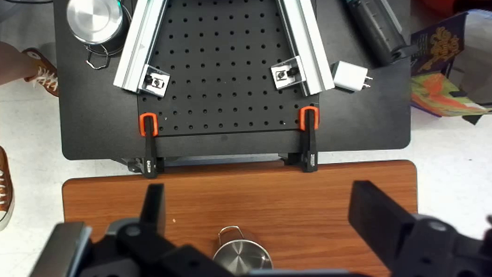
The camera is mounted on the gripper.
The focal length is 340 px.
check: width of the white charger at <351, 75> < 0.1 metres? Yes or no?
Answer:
Yes.
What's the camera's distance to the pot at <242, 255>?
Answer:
0.570 metres or so.
